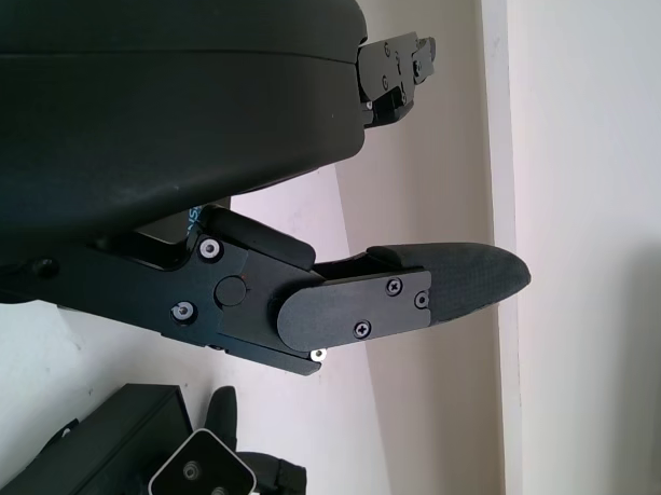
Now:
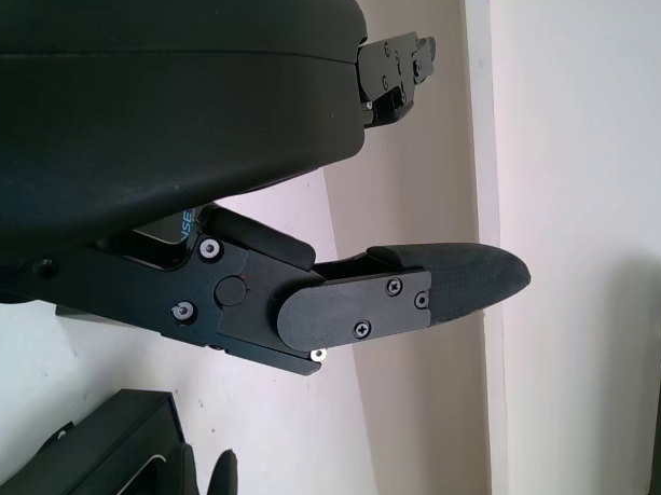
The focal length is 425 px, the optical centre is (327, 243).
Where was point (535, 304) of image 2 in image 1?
[550, 294]
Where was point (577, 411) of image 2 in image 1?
[592, 403]
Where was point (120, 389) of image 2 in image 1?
[125, 384]
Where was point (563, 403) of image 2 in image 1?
[578, 395]
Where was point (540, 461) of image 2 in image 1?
[554, 453]
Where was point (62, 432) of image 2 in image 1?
[66, 430]
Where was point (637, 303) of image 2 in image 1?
[657, 293]
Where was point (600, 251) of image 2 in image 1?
[618, 239]
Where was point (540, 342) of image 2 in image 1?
[555, 333]
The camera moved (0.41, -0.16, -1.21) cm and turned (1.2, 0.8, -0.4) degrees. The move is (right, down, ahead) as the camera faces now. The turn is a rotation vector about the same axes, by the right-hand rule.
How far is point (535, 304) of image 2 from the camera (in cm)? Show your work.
Match in image 1: (550, 294)
Lens distortion: small
Without the rotation = (550, 294) rotated by (-1.2, -0.8, 0.4) degrees = (543, 304)
Disparity in x = 543 - 535 = 8 px, too small to triangulate
Depth by eye ≈ 54.1 cm
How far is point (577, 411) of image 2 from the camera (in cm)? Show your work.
Match in image 1: (592, 403)
Lens distortion: small
Without the rotation = (592, 403) rotated by (-1.2, -0.8, 0.4) degrees = (585, 414)
Disparity in x = 585 - 577 = 8 px, too small to triangulate
Depth by eye ≈ 58.5 cm
